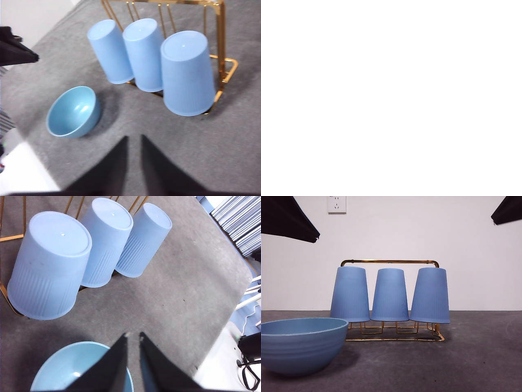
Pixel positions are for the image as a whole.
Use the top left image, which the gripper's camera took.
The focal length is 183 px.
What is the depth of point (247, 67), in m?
0.34
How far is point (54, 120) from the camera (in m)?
0.41
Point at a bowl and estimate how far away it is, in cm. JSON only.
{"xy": [74, 111], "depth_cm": 43.8}
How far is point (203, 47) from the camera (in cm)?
21.8
